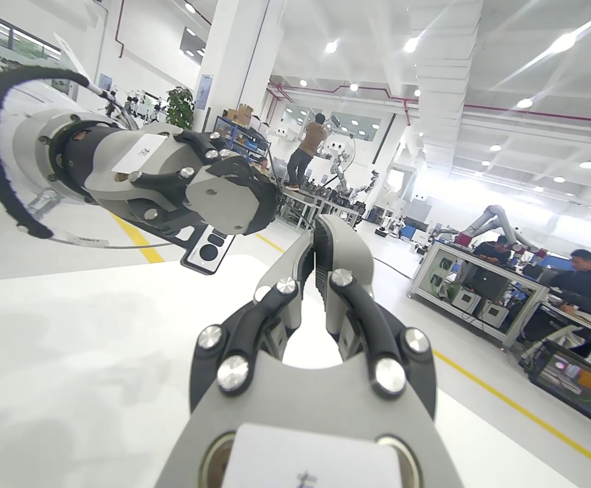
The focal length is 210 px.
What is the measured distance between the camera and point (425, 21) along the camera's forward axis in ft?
10.74

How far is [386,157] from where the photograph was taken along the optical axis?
20.426 feet

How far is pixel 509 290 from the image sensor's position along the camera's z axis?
2.73 meters

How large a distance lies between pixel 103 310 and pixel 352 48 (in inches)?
235.74

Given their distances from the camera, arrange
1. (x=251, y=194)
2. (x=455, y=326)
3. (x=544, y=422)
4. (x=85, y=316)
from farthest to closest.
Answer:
(x=455, y=326) → (x=544, y=422) → (x=85, y=316) → (x=251, y=194)

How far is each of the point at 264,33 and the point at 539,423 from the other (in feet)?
20.91

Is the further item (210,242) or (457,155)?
(457,155)

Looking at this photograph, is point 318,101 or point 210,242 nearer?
point 210,242

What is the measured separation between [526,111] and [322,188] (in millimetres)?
4441

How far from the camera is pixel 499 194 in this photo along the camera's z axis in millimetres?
5685

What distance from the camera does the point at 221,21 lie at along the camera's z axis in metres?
3.73

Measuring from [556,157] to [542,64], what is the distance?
8.029ft

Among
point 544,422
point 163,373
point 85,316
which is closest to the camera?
point 163,373

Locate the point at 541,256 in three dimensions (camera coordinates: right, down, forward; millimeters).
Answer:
(3088, 383, 2785)

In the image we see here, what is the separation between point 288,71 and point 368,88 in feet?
7.61

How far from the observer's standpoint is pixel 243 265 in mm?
673

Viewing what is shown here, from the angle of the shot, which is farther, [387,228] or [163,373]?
[387,228]

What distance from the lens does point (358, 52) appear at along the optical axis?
4572 millimetres

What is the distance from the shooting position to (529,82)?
3.79m

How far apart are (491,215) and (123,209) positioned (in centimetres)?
383.8

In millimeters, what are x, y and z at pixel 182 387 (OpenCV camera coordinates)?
(-180, 219, 284)

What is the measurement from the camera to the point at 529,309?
2346 mm

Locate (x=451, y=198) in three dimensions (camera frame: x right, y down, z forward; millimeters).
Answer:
(4101, -872, 6098)
